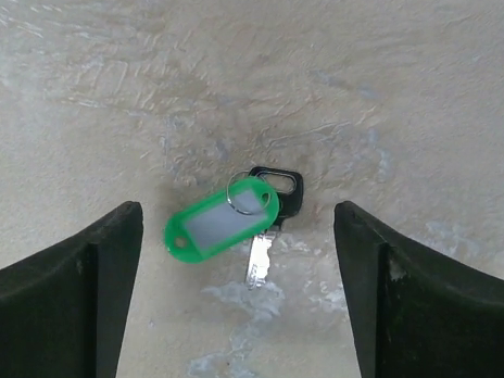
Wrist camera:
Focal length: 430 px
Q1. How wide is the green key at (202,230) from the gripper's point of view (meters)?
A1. 0.02

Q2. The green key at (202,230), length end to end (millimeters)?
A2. 48

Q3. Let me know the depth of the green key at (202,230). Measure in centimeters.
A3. 17

